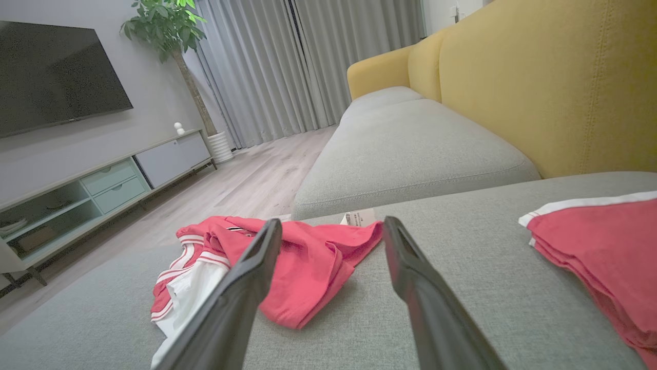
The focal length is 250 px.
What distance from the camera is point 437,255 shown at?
264 mm

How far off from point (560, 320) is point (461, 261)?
86mm

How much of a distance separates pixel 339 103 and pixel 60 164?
2914 millimetres

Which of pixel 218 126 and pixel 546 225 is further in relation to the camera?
pixel 218 126

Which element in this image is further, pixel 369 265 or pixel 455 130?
pixel 455 130

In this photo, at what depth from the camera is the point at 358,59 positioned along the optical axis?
10.416 ft

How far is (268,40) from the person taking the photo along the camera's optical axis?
10.628 ft

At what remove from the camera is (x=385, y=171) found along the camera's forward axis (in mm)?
590

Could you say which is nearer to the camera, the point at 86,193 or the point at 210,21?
the point at 86,193

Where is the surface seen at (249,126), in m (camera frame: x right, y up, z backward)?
(-1.184, 1.181, -3.779)

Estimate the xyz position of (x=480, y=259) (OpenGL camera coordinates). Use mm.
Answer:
(148, -52, -245)

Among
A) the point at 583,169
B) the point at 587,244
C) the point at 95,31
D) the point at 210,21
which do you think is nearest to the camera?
the point at 587,244

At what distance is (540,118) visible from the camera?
50.6 cm

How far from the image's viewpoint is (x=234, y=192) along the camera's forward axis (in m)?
1.977

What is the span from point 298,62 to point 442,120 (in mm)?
3036

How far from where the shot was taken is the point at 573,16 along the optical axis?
15.12 inches

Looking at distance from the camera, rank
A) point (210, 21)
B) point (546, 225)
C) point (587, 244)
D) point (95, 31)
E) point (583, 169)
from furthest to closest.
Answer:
point (210, 21) → point (95, 31) → point (583, 169) → point (546, 225) → point (587, 244)

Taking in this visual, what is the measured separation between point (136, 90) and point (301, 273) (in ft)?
10.536

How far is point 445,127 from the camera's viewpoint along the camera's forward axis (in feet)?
2.442

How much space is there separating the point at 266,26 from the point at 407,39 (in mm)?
1769

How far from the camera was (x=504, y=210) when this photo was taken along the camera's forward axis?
313 millimetres

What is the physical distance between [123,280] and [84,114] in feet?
7.837

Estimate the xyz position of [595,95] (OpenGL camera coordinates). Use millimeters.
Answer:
(433, 178, -388)
